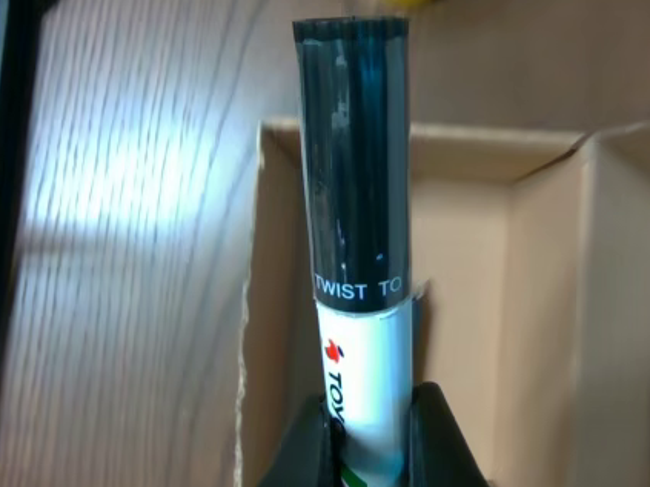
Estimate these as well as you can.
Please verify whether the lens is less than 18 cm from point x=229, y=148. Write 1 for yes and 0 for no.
0

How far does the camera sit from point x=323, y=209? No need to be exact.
0.07 m from the camera.

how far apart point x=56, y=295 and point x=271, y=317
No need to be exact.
Straight line: 0.15 m.

